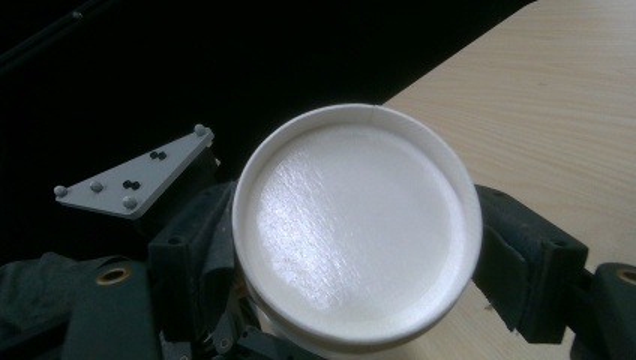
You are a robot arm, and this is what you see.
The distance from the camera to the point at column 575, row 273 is 0.07m.
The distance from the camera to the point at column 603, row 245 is 0.21m.
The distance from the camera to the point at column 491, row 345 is 0.20m.
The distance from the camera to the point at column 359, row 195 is 0.09m.
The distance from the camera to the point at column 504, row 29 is 0.51m.
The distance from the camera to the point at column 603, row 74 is 0.33m.
